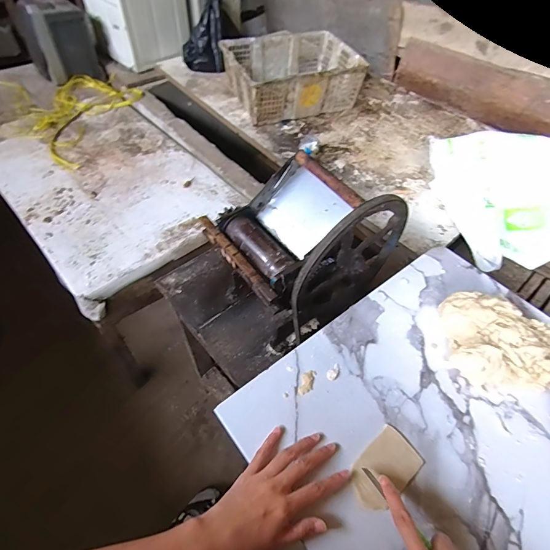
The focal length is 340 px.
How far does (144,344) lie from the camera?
1.35m

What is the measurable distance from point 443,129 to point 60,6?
1.55 m

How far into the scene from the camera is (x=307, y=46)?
141.6 centimetres

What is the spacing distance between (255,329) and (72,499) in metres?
1.01

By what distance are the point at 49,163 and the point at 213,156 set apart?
52.8 centimetres

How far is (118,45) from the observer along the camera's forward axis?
4.649 ft

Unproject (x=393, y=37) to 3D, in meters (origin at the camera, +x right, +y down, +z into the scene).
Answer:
(0.497, -0.998, 1.439)

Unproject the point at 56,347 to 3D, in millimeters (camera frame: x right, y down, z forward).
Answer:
(-825, 276, 1297)

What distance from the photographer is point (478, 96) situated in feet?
4.39

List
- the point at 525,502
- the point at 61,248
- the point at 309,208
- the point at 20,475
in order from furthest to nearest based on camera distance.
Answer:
the point at 20,475 > the point at 61,248 > the point at 309,208 > the point at 525,502

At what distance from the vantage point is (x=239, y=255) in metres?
0.60

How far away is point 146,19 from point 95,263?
1.09m

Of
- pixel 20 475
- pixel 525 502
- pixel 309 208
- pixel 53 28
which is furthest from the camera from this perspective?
pixel 53 28

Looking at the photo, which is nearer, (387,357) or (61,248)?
(387,357)

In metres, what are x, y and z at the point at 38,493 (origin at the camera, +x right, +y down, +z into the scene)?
(-0.777, 0.718, 1.126)

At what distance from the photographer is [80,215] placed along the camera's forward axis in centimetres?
97.9

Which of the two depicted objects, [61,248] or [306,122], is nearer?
[61,248]

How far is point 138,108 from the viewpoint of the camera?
1.36 m

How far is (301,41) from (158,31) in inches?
23.25

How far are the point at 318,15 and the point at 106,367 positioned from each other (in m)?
1.76

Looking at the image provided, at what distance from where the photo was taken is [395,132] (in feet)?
4.20

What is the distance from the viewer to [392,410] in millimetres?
446

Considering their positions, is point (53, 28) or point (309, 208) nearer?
point (309, 208)
